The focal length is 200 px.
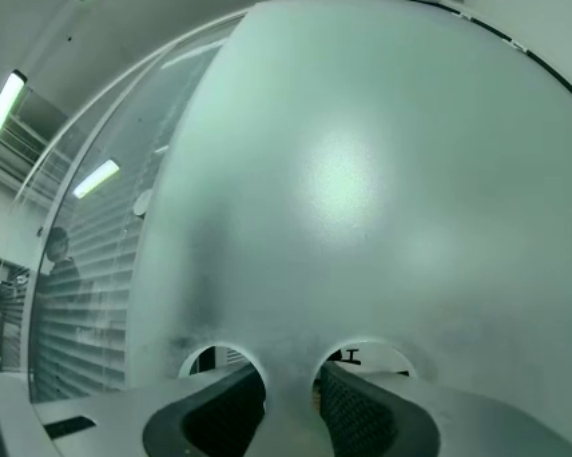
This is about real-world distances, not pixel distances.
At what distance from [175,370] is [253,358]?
0.193 ft

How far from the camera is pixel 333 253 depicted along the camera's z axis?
4.63 inches

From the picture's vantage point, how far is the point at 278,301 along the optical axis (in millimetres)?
113

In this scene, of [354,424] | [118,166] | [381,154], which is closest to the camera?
[354,424]

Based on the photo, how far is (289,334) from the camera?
4.14 inches

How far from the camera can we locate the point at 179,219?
0.147 m

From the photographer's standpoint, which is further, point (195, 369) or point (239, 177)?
point (239, 177)

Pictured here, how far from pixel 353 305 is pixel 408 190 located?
8.4cm

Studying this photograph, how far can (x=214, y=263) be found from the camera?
5.04 inches

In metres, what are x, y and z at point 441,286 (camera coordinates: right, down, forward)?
(0.094, 0.032, 0.100)

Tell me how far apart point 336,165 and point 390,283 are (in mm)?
87

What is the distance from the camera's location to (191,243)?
137 mm

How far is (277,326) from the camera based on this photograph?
0.354 feet

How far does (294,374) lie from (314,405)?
0.022 metres

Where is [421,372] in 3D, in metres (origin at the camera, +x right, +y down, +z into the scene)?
(0.079, 0.081, 0.085)

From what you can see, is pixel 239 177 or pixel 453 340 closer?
pixel 453 340

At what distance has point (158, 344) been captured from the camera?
0.378 feet
